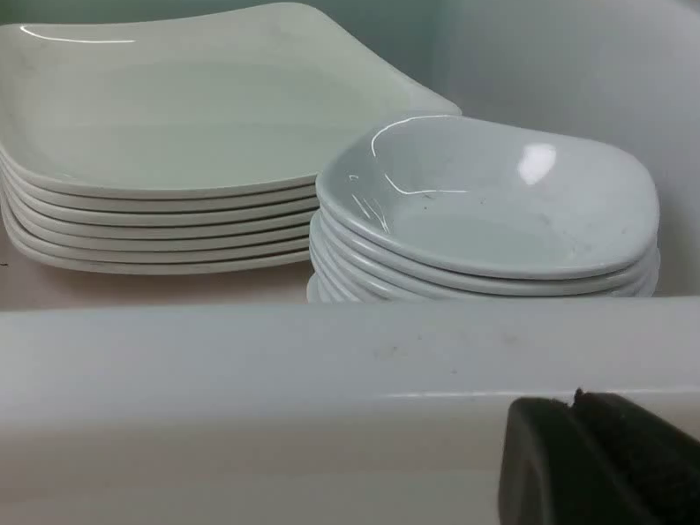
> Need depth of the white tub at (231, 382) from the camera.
Looks like 0.139 m.
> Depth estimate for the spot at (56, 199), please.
0.337 m or so.
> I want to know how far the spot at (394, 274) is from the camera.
Around 0.279 m.
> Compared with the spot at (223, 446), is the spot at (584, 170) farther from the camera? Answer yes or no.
Yes
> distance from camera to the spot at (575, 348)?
Maybe 0.147 m.
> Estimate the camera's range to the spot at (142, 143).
0.406 m from the camera.
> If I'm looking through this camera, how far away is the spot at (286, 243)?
0.377 m.
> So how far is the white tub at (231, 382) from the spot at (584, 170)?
~0.243 m
